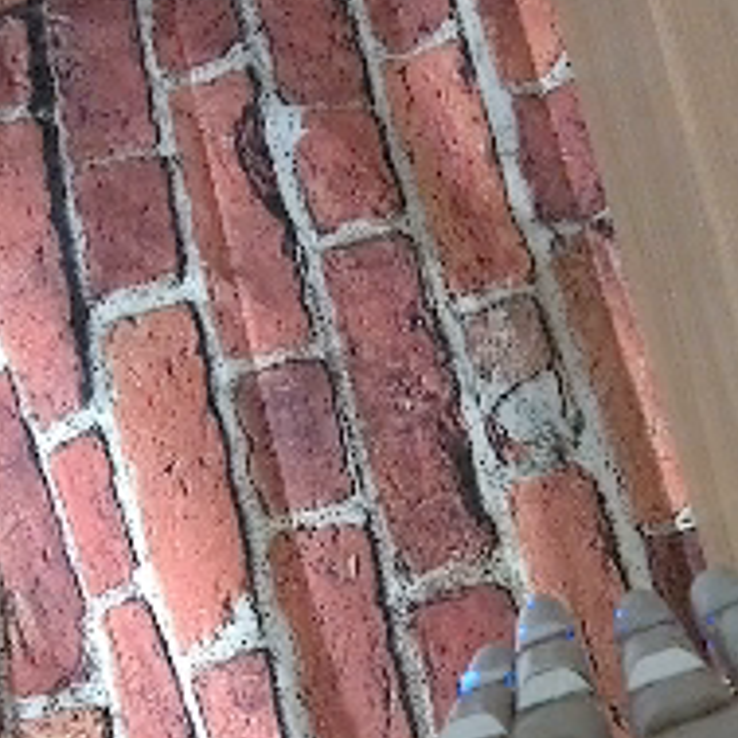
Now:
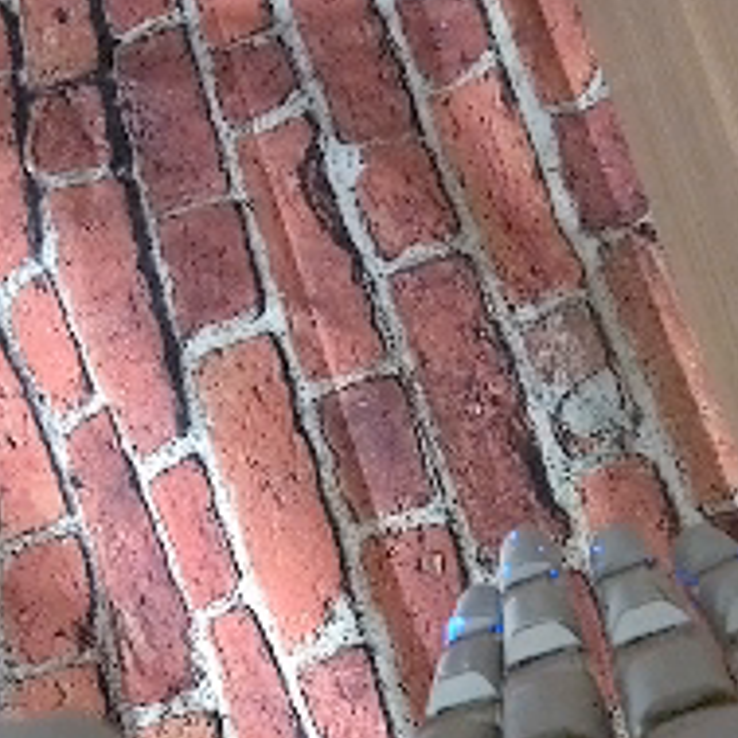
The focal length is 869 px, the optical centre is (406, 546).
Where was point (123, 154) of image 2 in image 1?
[44, 94]
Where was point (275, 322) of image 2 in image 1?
[195, 291]
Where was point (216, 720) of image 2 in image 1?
[106, 718]
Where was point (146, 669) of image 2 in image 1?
[35, 658]
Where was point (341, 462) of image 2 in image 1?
[255, 449]
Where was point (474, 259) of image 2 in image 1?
[416, 241]
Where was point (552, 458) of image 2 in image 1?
[484, 463]
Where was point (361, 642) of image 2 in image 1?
[261, 646]
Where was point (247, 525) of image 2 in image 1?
[148, 510]
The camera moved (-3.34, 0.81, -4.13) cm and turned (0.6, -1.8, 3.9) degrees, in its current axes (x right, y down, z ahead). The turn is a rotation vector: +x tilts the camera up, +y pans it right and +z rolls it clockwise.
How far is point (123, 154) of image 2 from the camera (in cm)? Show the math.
In image 1: (44, 94)
Lens distortion: small, but non-square pixels can throw off triangulation
Estimated depth ~ 61.8 cm
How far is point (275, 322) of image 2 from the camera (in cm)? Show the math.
In image 1: (195, 291)
Lens distortion: small, but non-square pixels can throw off triangulation
Estimated depth ~ 57.0 cm
